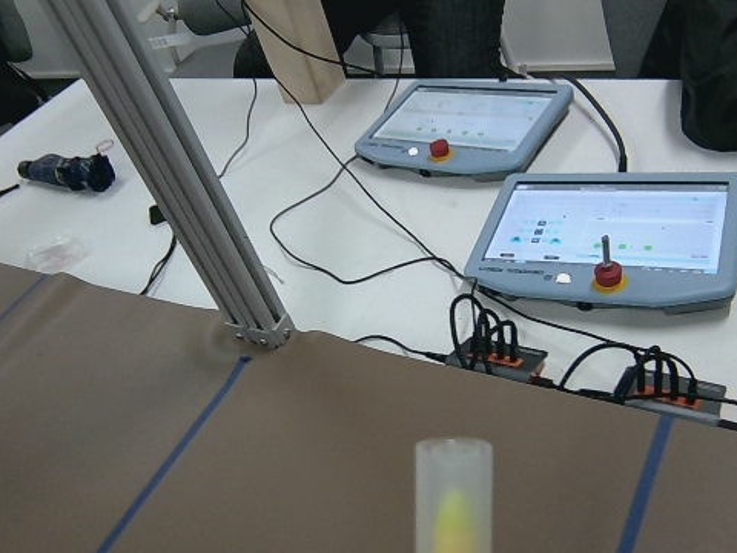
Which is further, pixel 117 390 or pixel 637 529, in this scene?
pixel 117 390

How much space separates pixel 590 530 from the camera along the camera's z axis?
0.496 m

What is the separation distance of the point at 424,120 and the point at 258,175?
301mm

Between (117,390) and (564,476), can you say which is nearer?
(564,476)

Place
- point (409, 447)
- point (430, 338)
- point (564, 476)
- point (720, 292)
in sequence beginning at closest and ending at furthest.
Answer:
point (564, 476) → point (409, 447) → point (720, 292) → point (430, 338)

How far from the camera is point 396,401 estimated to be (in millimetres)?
634

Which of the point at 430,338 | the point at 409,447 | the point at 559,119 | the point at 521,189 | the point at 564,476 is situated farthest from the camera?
the point at 559,119

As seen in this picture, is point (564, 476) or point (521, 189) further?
point (521, 189)

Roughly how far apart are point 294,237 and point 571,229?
416mm

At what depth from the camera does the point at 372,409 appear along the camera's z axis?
2.088 ft

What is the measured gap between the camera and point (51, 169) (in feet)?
4.532

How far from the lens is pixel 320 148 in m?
1.237

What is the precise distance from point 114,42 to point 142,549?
1.333 ft

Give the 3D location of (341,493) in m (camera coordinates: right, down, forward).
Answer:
(-0.022, 0.180, 0.580)

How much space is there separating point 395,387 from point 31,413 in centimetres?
40.7

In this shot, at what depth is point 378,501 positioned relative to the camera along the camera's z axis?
0.565 m

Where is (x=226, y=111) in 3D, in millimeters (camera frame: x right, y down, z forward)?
(-286, -332, 1454)

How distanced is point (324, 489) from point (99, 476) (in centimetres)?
23.3

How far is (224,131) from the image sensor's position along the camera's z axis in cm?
139.1

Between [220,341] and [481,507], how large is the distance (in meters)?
0.641

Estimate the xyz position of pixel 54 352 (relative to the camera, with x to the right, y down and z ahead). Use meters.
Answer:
(-0.366, 0.089, 0.836)

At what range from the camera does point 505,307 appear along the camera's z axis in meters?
0.821

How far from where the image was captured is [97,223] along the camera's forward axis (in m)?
1.261
